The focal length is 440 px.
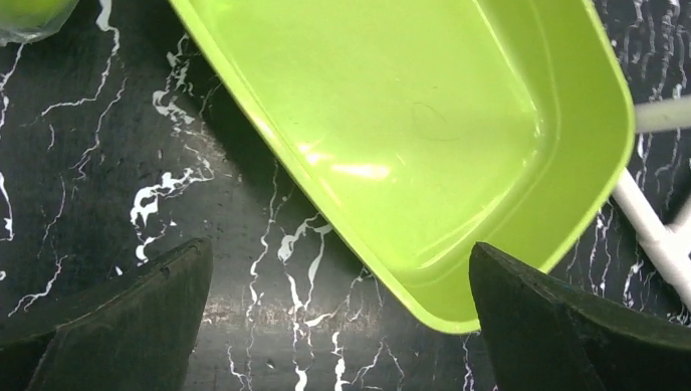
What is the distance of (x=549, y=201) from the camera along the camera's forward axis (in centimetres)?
38.8

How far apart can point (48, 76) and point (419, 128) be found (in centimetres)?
27.6

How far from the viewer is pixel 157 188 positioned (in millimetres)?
303

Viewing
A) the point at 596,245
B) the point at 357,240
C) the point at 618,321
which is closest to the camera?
the point at 618,321

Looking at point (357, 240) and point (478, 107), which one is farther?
point (478, 107)

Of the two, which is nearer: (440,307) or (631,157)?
(440,307)

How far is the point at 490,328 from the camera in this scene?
0.129m

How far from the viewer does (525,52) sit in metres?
0.409

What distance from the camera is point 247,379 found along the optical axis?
32.8 cm

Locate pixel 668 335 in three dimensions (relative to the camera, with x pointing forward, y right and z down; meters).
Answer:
(0.071, 0.054, 0.023)

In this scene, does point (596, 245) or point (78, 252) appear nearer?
point (78, 252)

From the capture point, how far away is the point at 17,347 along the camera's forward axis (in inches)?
2.45

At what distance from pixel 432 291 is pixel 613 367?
0.952 ft

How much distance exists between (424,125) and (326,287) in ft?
0.535

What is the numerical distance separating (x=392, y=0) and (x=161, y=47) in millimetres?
191

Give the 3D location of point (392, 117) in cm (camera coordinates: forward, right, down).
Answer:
(36.9, 4.0, -6.6)

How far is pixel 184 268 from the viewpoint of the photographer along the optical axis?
0.125m

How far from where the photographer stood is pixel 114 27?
0.958ft

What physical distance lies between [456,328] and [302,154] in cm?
17.0

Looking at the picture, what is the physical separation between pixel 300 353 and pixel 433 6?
0.316m

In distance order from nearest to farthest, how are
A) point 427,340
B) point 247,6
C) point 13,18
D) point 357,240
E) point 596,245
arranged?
1. point 13,18
2. point 357,240
3. point 247,6
4. point 427,340
5. point 596,245

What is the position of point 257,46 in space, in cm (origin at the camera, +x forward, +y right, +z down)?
(32.5, -6.6, -11.1)

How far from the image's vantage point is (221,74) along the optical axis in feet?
0.789
